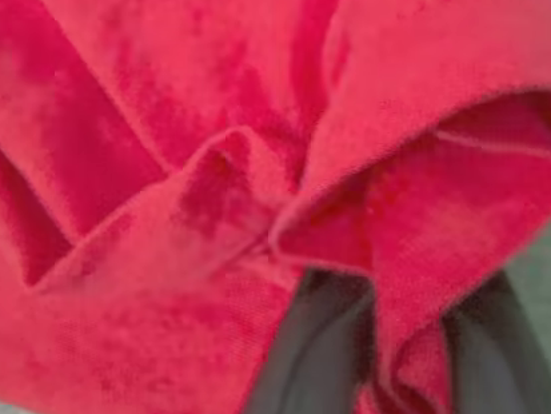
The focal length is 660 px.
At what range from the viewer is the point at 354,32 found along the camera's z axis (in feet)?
0.327

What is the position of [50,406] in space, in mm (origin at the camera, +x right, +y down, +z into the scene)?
(-49, 44, 159)

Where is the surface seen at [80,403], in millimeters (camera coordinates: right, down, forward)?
(-42, 42, 155)

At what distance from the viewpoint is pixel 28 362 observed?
0.159m

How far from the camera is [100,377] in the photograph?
151 mm

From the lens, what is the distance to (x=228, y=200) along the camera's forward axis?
0.118m

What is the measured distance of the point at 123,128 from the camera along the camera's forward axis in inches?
5.54

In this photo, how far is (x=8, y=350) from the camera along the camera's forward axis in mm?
160

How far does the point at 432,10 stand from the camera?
0.291 ft

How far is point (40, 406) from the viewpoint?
0.527ft

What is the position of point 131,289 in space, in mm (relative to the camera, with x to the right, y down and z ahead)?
(-28, 16, 138)

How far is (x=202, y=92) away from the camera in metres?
0.128
